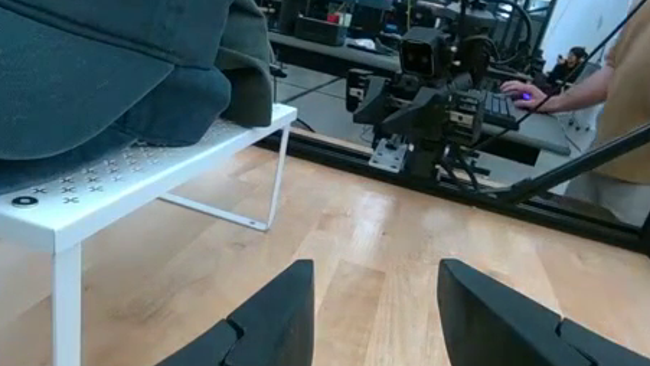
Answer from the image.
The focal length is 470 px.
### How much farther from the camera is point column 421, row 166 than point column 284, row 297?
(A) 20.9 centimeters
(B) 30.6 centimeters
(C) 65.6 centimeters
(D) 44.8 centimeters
(C) 65.6 centimeters

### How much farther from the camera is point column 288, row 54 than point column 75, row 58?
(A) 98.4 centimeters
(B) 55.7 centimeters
(A) 98.4 centimeters

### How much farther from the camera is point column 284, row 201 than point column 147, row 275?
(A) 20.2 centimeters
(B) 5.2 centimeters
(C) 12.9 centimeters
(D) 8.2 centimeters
(A) 20.2 centimeters

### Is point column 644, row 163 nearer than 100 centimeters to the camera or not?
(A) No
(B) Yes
(B) Yes

